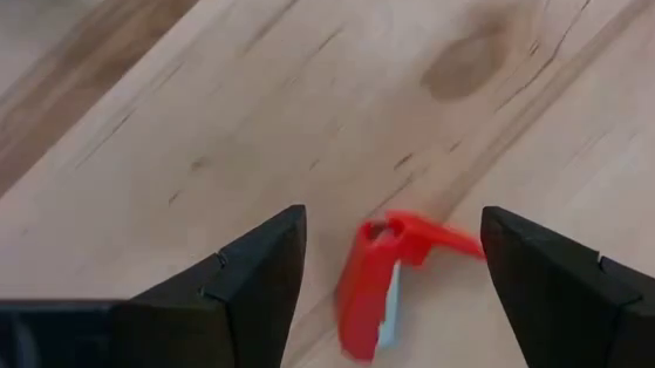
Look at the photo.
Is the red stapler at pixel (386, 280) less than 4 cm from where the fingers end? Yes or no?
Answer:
yes
